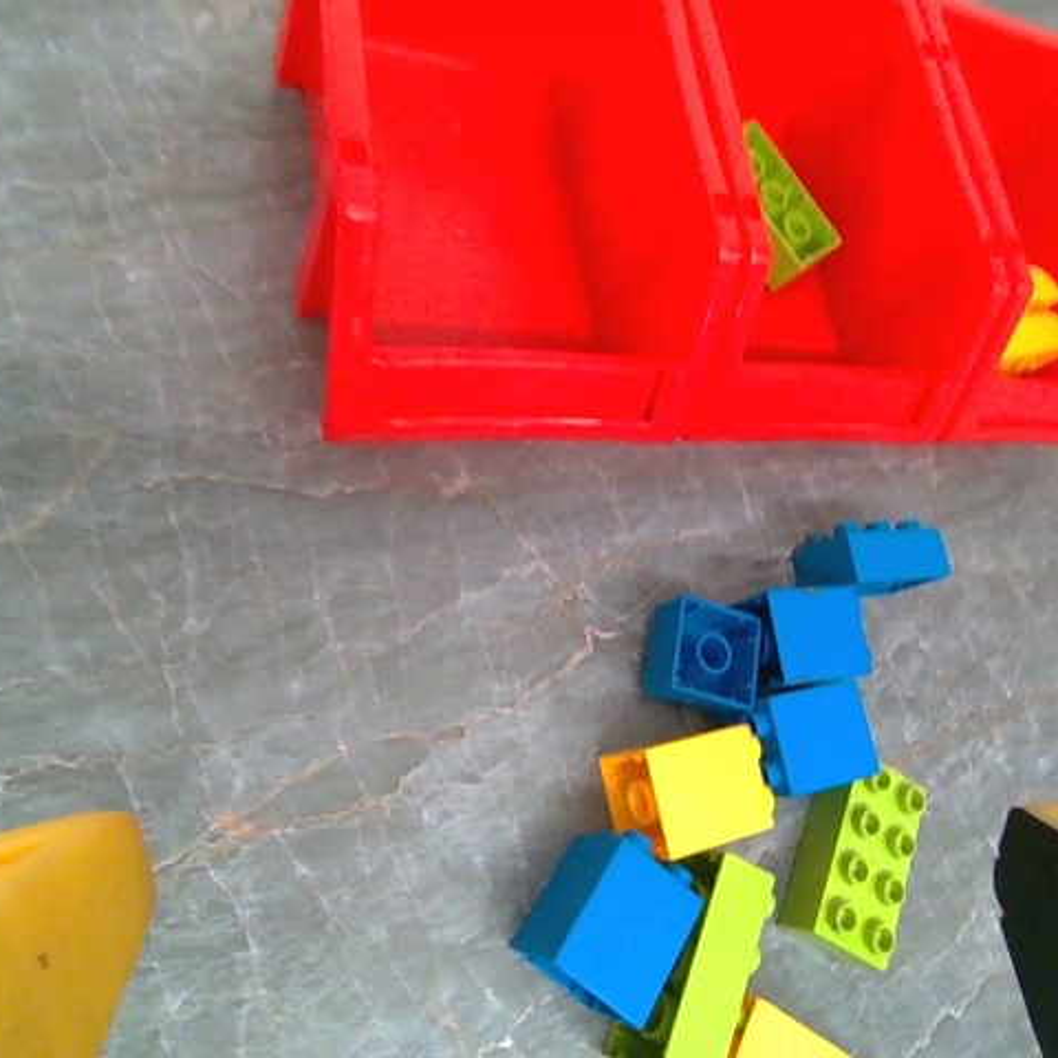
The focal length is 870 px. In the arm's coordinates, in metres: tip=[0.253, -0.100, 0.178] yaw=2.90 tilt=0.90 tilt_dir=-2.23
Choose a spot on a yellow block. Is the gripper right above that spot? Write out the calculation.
Yellow block: at (697, 790)
Going straight down, the gripper lands at: (296, 845)
Error right in the image ≈ 0.108 m
Error up in the image ≈ 0.015 m
Image right, in the arm's axes = (cos(yaw), sin(yaw)) = (cos(2.90), sin(2.90)) = (-0.971, 0.239)
Image up, in the arm's axes = (-sin(yaw), cos(yaw)) = (-0.239, -0.971)
Move = error right × image right + error up × image up = 0.108 × (-0.971, 0.239) + 0.015 × (-0.239, -0.971) = (-0.108, 0.011) m
New position = tip + move = (0.253, -0.100) + (-0.108, 0.011) = (0.145, -0.089) m
Length of the move = √((-0.108)² + 0.011²) = 0.109 m
Lined up (within 0.02 m)? 0.109 ≥ 0.02, so no
